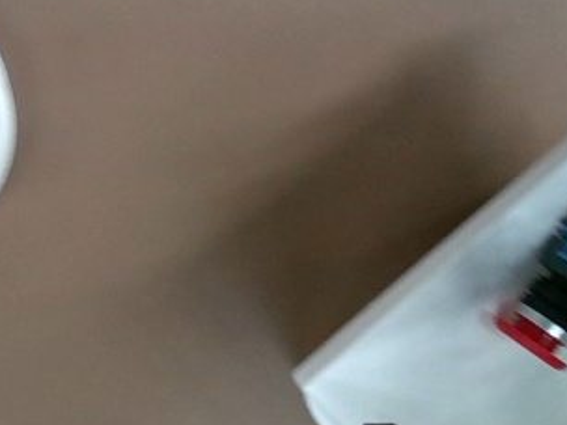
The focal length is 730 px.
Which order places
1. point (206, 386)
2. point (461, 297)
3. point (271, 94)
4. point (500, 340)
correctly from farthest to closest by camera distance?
point (206, 386)
point (271, 94)
point (500, 340)
point (461, 297)

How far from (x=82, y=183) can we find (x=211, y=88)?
0.091m

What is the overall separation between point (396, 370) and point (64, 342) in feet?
0.682

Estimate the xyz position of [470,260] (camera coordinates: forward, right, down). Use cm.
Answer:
(34.9, 8.5, 2.1)

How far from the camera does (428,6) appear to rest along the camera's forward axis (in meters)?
0.443

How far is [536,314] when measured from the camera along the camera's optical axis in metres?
0.365

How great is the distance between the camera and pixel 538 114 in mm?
522

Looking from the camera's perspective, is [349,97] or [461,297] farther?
[349,97]

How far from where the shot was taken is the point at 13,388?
1.471ft

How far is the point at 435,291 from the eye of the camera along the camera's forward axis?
35.1 cm

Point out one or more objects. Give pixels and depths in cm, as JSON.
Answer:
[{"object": "button", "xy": [554, 293], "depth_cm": 36.1}, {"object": "drawer", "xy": [433, 347], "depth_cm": 37.2}]

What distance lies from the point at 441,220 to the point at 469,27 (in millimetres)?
141

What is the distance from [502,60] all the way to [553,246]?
0.570 feet

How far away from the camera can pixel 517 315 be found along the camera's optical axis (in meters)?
0.371

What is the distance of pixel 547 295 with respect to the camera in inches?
14.22

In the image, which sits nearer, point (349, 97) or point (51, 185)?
point (51, 185)

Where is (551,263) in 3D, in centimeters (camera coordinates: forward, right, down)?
(35.9, 12.5, 2.4)

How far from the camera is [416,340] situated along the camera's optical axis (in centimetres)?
36.4
